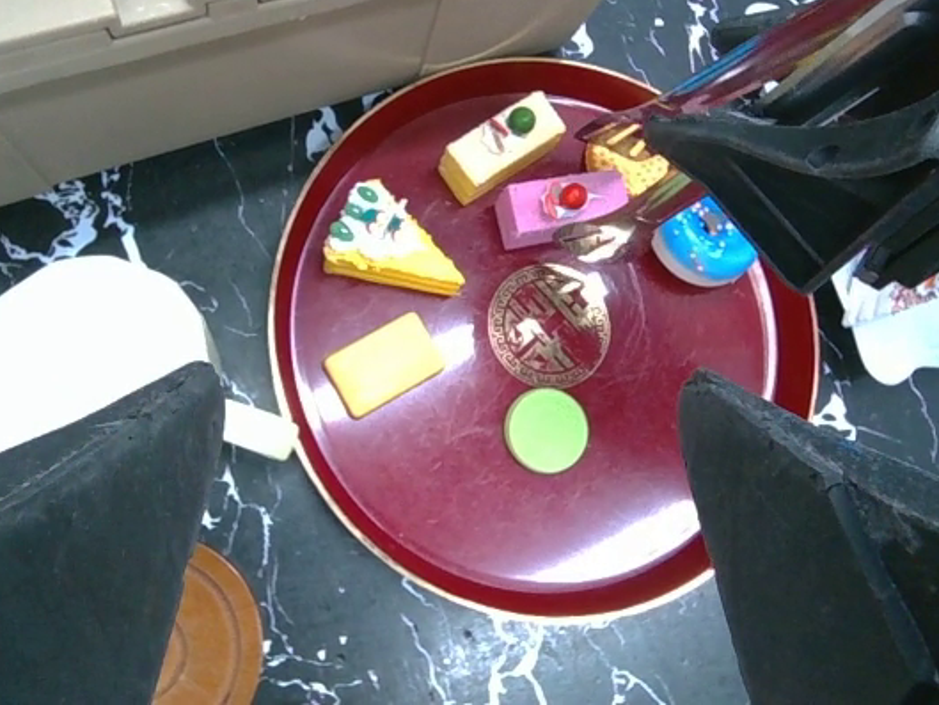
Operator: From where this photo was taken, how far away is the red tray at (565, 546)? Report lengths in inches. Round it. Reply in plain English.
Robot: From the lens, the red tray at (565, 546) is about 16 inches away.
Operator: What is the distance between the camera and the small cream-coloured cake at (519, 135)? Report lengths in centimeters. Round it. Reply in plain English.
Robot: Relative to the camera, the small cream-coloured cake at (519, 135) sits at a depth of 41 centimeters.
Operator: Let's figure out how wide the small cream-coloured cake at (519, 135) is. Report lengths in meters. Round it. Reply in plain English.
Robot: Edge to edge, the small cream-coloured cake at (519, 135) spans 0.03 meters.
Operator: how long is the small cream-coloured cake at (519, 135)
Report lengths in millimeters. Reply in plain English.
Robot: The real-world length of the small cream-coloured cake at (519, 135) comes to approximately 72 millimeters.
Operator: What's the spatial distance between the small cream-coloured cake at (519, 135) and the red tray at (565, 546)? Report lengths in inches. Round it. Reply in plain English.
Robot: Between the small cream-coloured cake at (519, 135) and the red tray at (565, 546), the distance is 9 inches.
